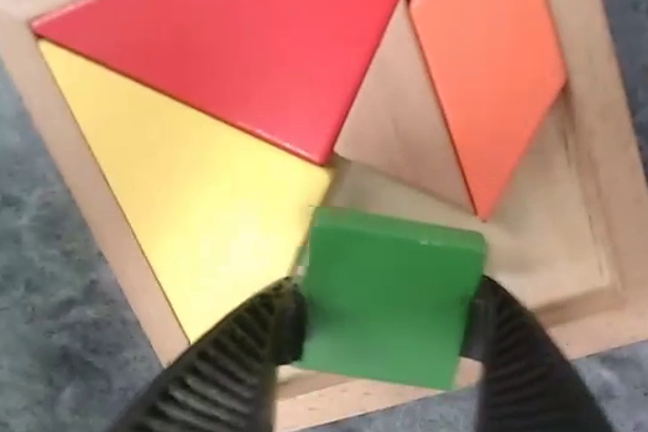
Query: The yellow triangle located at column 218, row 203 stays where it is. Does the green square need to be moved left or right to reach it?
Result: left
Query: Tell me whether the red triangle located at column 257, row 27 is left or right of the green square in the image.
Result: left
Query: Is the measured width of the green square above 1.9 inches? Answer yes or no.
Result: no
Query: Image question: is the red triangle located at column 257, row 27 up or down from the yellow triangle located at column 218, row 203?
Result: up
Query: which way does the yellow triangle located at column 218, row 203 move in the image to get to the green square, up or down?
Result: down
